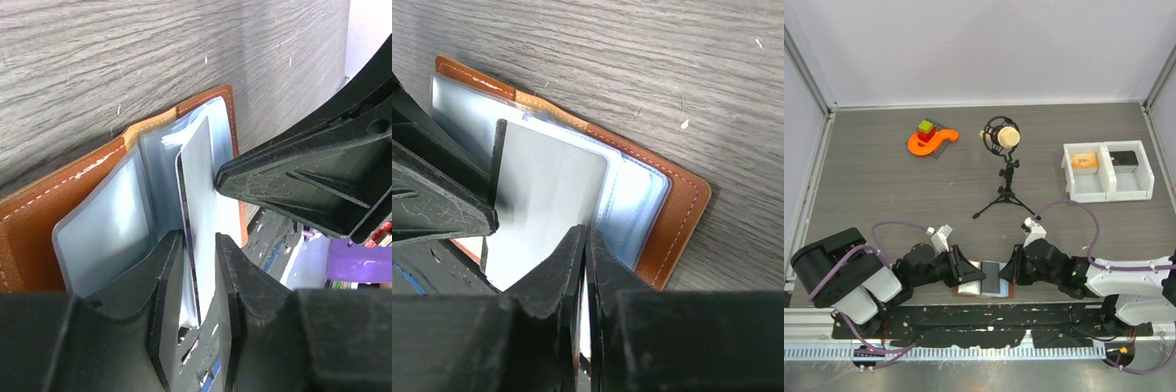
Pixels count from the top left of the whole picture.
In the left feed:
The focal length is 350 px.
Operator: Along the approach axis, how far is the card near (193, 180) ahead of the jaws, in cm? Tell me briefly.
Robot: 2.0 cm.
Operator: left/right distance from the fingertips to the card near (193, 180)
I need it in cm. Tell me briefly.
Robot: 0.1 cm to the left or so.
